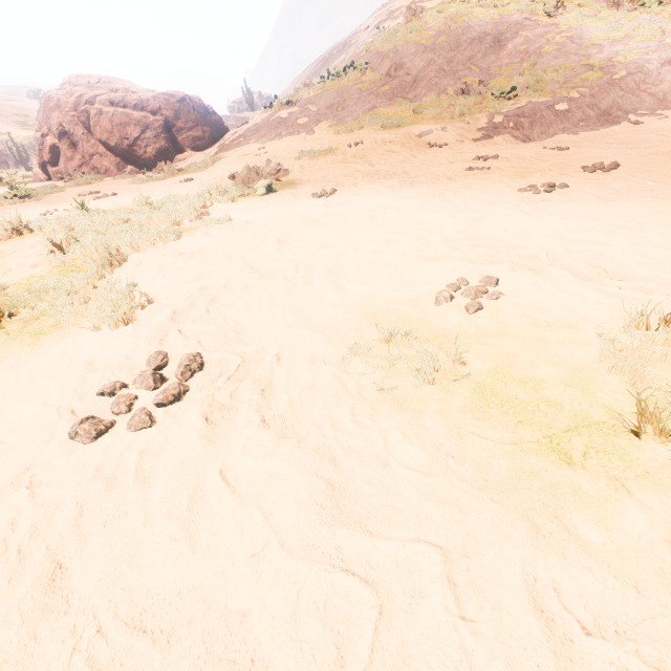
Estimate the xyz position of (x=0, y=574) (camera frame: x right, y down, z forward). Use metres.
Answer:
(-1.10, 0.78, 1.10)

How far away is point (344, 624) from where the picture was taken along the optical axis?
90 cm

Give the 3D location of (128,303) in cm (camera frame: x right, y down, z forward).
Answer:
(-169, -26, 275)

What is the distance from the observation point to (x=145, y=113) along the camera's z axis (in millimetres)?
15891

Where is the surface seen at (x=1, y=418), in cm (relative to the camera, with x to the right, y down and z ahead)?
(-179, 45, 179)

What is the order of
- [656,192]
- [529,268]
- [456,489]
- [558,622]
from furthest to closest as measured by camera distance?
[656,192] > [529,268] > [456,489] > [558,622]

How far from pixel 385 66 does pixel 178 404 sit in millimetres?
18184

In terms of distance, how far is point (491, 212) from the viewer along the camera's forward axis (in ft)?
14.7

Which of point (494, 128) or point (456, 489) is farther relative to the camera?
point (494, 128)

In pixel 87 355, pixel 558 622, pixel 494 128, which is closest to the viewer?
pixel 558 622

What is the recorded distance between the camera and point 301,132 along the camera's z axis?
13.7m

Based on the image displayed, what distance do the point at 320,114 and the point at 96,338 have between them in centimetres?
1485

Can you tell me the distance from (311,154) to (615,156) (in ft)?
24.5

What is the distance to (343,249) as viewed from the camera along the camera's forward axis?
370cm

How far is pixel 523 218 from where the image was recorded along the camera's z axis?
4059 mm

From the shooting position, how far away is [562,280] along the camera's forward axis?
2.54 meters

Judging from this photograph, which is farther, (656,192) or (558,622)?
(656,192)

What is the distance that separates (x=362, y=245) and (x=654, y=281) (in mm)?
2486

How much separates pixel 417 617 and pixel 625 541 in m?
0.64

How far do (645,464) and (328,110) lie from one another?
16.3m

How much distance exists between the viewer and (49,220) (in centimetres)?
626

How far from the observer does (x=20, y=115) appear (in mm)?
57219
